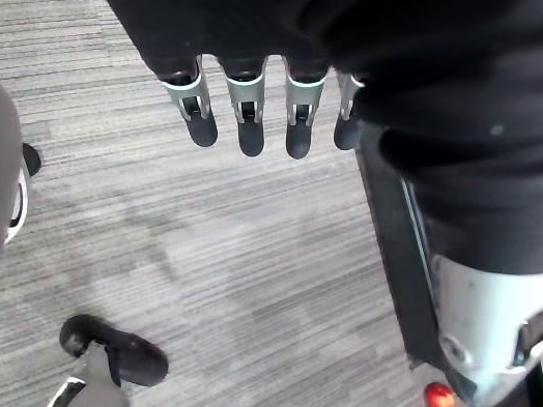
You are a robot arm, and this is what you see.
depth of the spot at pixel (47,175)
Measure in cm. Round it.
Depth: 56 centimetres.
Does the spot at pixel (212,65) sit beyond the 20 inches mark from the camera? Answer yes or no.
Yes
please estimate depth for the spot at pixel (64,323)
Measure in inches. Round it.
About 21 inches.
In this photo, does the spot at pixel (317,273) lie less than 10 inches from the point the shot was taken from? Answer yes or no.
No
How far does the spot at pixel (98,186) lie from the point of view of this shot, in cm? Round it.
Roughly 58 centimetres.
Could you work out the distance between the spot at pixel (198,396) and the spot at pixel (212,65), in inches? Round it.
The distance is about 26 inches.
